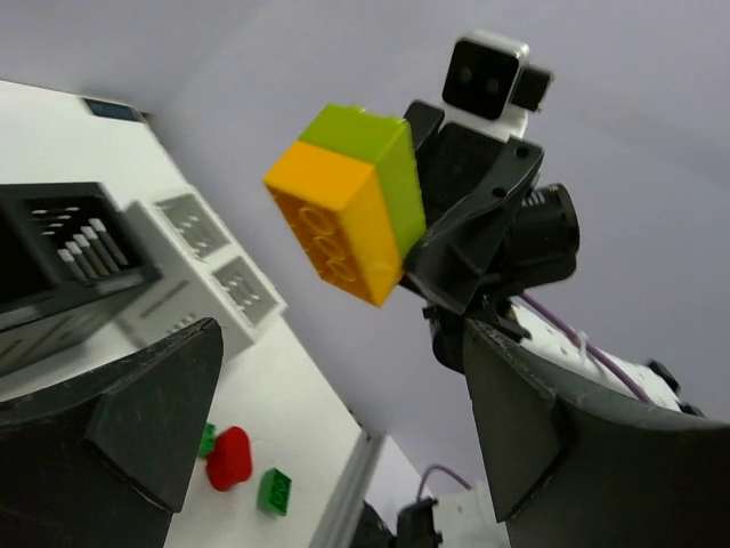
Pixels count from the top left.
### How far should I advance the hand so its fingertips are level with the yellow rounded brick?
~0.024 metres

### In the left-right direction, how far is the yellow rounded brick from the fingers?
0.004 metres to the left

